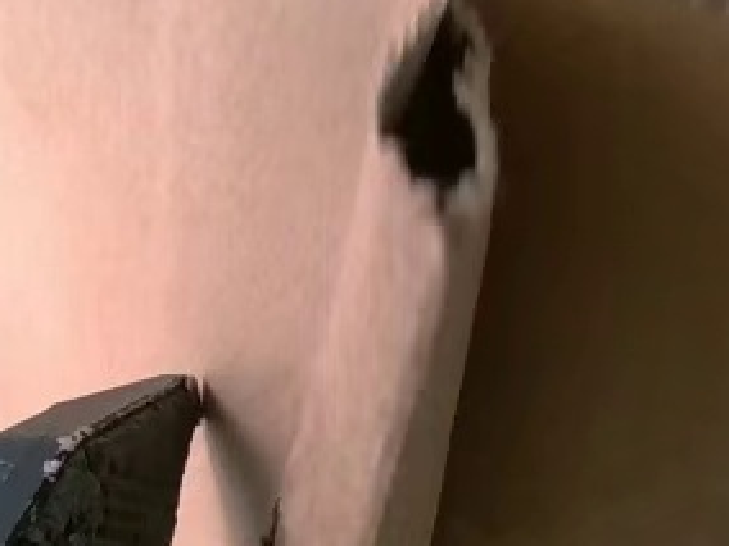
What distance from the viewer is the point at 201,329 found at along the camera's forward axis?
0.100 metres

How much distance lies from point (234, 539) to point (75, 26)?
60 mm

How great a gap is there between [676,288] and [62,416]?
0.155ft

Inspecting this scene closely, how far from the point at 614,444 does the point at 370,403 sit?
20 millimetres

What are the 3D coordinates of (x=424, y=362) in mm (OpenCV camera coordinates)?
(4, 6, 64)

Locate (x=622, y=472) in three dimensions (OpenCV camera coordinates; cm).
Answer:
(2.0, 1.5, 7.6)

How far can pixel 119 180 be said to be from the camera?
11.3 centimetres

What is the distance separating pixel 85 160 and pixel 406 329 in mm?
70

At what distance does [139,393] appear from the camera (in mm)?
88

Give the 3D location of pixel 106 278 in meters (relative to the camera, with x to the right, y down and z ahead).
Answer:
(-0.030, 0.001, 0.122)

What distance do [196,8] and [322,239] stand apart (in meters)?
0.026

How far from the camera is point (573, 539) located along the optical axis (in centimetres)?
8.4

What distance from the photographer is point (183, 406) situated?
97 mm

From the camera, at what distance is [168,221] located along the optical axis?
103 mm

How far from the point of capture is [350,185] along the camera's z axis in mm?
70

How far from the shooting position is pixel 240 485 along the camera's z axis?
94 millimetres

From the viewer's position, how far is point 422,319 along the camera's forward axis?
62 millimetres

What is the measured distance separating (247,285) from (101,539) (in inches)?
0.99
